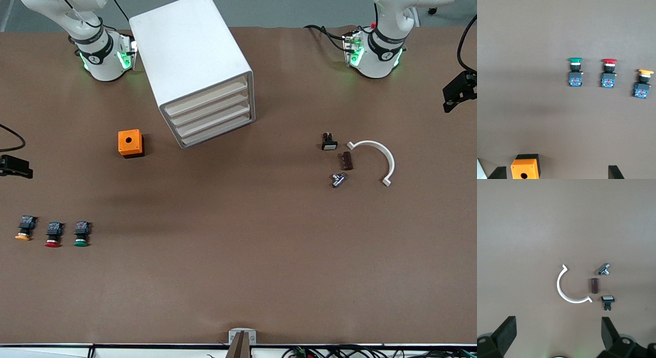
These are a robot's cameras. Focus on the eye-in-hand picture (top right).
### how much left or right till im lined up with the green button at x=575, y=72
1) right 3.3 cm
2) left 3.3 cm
1

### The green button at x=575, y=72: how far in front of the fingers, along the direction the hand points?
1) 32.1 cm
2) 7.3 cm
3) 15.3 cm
1

